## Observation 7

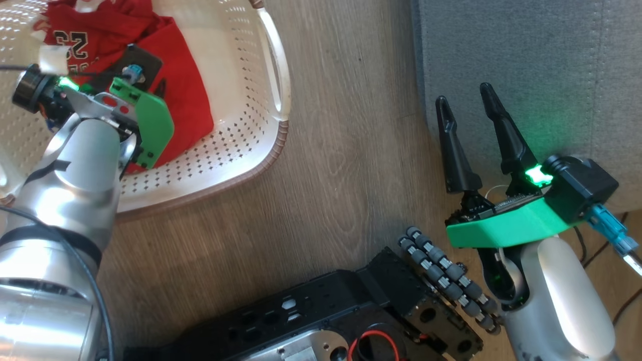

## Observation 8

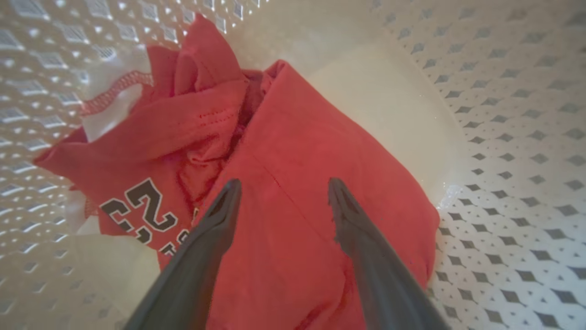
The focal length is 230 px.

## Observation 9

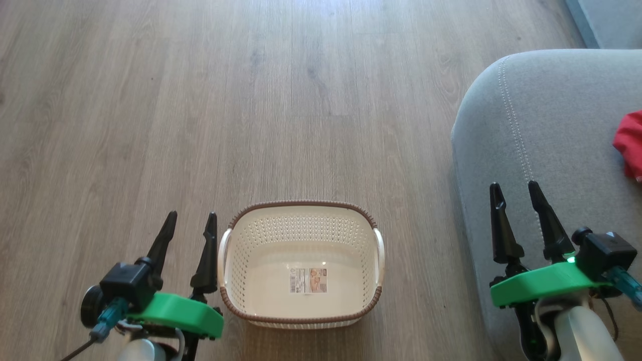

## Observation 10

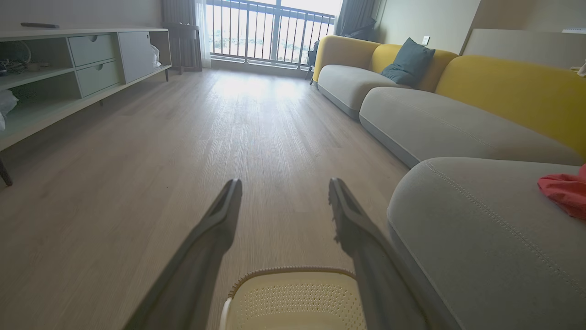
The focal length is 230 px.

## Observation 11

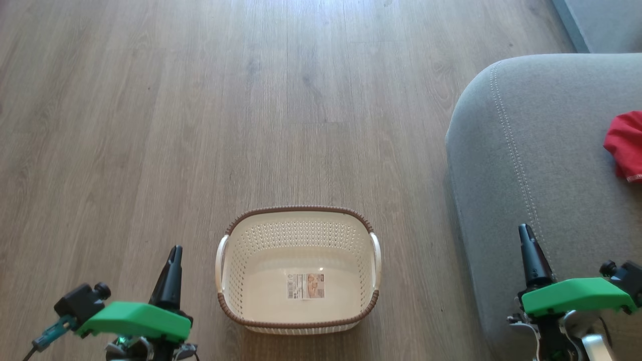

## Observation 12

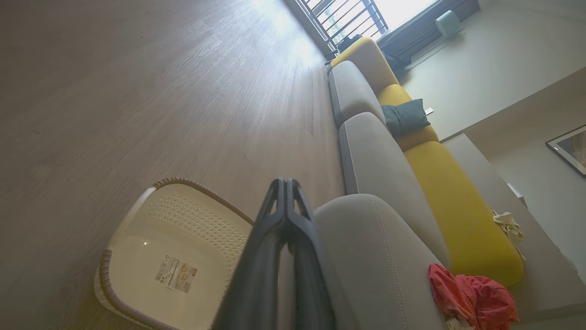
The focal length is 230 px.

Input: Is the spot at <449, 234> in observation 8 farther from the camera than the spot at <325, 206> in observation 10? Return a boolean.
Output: False
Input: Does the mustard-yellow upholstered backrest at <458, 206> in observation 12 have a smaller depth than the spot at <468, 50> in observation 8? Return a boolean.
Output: False
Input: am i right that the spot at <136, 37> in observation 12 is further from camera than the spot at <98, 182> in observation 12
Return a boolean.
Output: True
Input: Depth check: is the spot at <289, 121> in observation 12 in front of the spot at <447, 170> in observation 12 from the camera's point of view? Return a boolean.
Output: True
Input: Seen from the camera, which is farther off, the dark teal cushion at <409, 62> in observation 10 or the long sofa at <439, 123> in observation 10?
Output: The dark teal cushion.
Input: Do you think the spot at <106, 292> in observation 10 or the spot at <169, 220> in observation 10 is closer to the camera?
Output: The spot at <106, 292> in observation 10.
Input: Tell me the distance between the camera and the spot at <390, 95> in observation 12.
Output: Approximately 241.0 centimetres.
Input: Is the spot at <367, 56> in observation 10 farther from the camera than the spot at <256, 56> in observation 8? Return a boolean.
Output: True
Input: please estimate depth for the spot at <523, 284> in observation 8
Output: Approximately 10.2 centimetres.
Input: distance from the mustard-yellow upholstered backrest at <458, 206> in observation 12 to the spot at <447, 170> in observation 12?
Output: Approximately 28.7 centimetres.
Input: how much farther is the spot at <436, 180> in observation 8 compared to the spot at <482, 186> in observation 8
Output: Approximately 2.1 centimetres.
